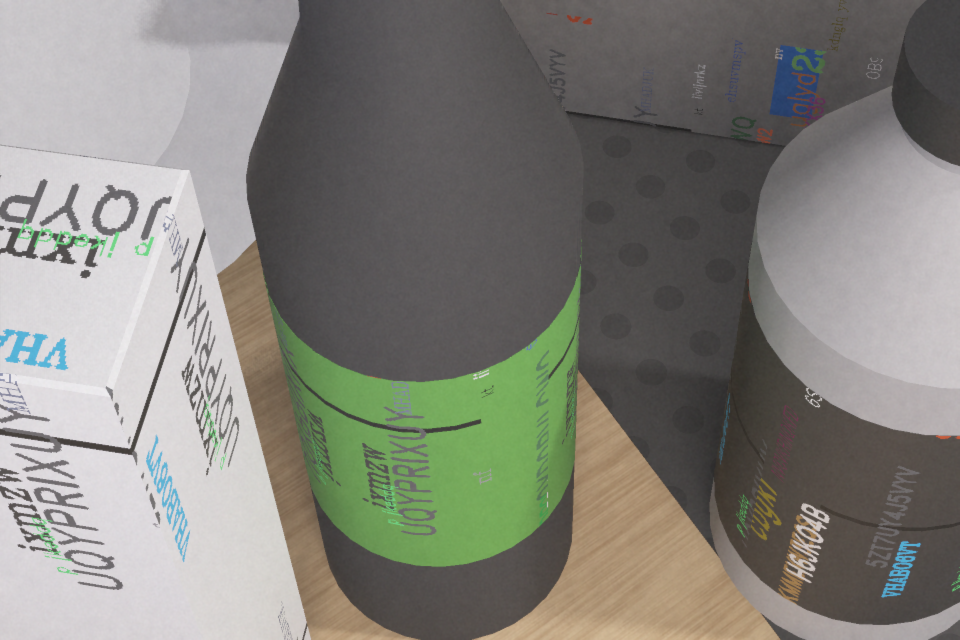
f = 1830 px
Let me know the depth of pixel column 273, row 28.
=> 51.4 cm
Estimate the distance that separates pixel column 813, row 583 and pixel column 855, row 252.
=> 10.3 cm
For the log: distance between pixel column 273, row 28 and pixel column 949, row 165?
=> 25.5 cm
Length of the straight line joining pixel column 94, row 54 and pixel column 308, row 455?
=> 18.9 cm
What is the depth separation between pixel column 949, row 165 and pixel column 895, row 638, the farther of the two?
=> 10.7 cm
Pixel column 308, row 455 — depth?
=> 38.1 cm
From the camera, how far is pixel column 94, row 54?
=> 52.0 cm
